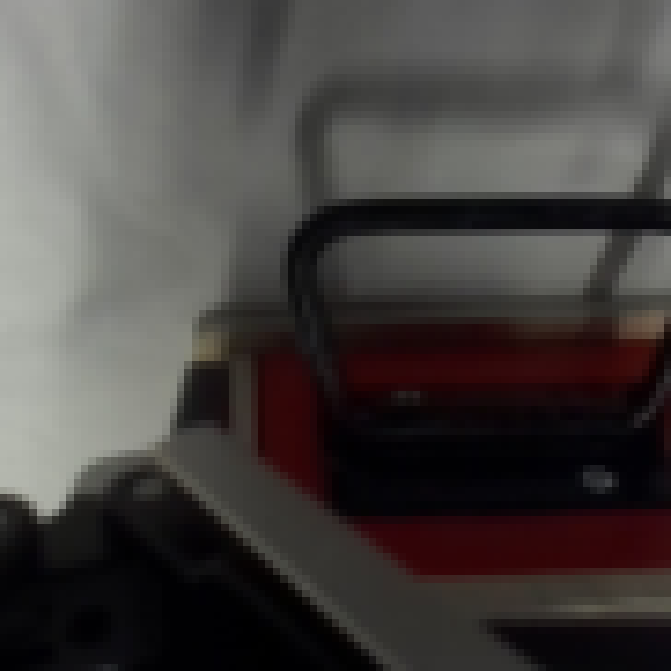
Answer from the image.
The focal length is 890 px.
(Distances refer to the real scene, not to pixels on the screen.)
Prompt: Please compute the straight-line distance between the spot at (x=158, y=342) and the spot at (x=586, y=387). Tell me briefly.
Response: Roughly 0.127 metres in a straight line.

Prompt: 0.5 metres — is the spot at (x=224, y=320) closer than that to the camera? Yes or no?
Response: yes

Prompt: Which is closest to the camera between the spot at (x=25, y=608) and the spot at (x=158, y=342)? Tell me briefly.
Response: It's the spot at (x=25, y=608).

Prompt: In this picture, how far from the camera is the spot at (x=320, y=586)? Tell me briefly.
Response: I'd estimate 0.087 metres.

